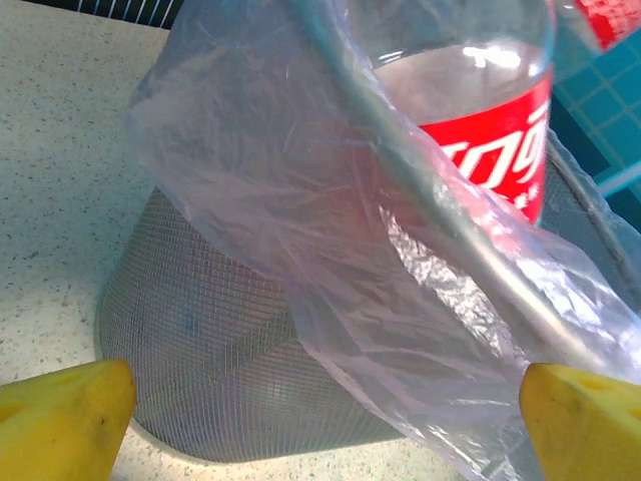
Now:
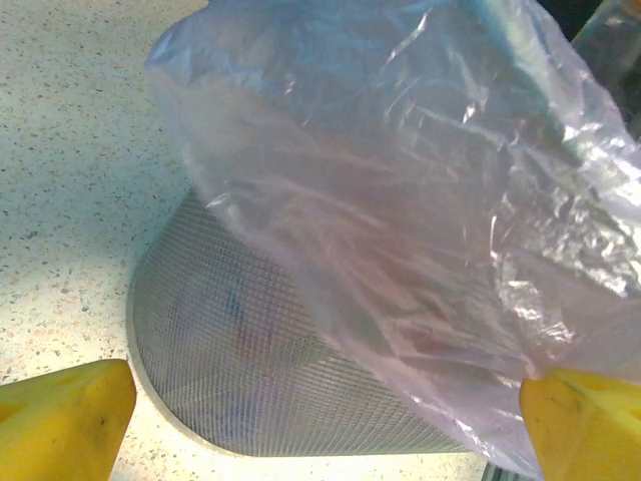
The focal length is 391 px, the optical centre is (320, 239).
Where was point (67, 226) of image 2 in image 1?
[65, 247]
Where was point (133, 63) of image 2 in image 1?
[122, 96]
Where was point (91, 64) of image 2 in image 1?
[83, 99]
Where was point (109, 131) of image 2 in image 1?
[101, 159]
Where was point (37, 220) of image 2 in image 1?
[38, 242]
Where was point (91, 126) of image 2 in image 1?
[84, 155]
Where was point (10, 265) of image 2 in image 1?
[14, 282]
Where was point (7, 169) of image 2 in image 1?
[10, 197]
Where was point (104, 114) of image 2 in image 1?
[96, 144]
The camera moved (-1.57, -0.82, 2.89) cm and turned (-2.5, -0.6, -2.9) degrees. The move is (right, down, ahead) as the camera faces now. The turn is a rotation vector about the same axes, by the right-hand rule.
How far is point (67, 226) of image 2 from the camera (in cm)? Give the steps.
Match in image 1: (65, 247)
Lens distortion: small
Corrected for the turn = (65, 247) rotated by (2.5, 0.6, 2.9) degrees = (71, 217)
Shift in y = 217 - 226 = -9 px, too small to triangulate
Depth ≈ 27.6 cm
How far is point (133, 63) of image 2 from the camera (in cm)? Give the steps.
Match in image 1: (122, 96)
Lens distortion: small
Corrected for the turn = (122, 96) rotated by (2.5, 0.6, 2.9) degrees = (132, 67)
Shift in y = 67 - 63 = 4 px, too small to triangulate
Depth ≈ 38.7 cm
